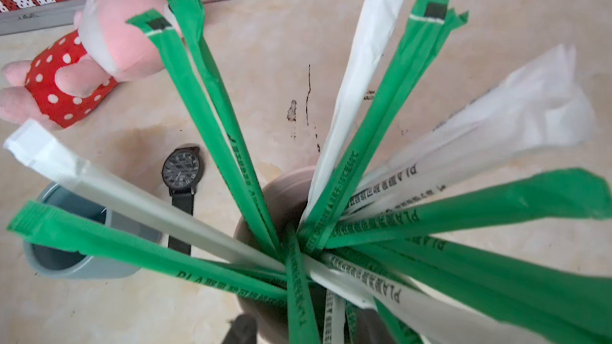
- In the photo, is the straws near <471, 213> further right or further left than the plush toy near <76, 76>?
- Right
- hey, quick one: if someone slid the plush toy near <76, 76> over to the straws near <471, 213>, would it be getting closer to the camera or farther from it?
- Closer
- Quick check: if the gripper pushes 13 cm straight ahead, do the fingertips stop short of the watch near <182, 169>? Reply YES or NO.
- YES
- Looking at this image, is the plush toy near <76, 76> placed to the right or the left of the watch near <182, 169>?
- Left
